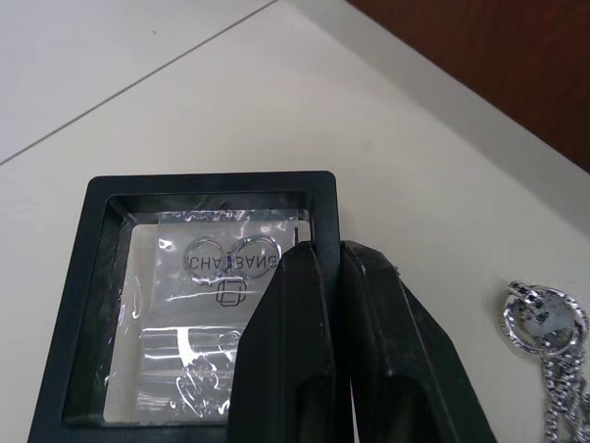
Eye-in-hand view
Input: I want to know how far the spot at (28,202) is from the spot at (81,146). Report lengths in centimetres. Round it. Just the number.
Output: 3
Input: I want to know how far the spot at (589,345) is from the spot at (334,148). Report lengths in centimetres. Round it. Just the number.
Output: 10
Input: I want to know how far the spot at (163,368) is from the spot at (207,231). Report lengths in centimetres. Round it. Just the number.
Output: 4
Input: Which is at a greater distance from the camera, the spot at (81,146) or the spot at (589,345)?
Output: spot at (81,146)
Input: Checking: how far is the spot at (122,387) from my camera right now in centimetres? Round it. Just the number.
Output: 9
Input: What depth does the camera see the spot at (28,202) at in centimetres? Round it. Just the number.
Output: 16
Input: When you look at this photo, can you tell me which of the two, the spot at (334,148) or the spot at (207,231), is positioned farther away from the camera that took it?
Output: spot at (334,148)
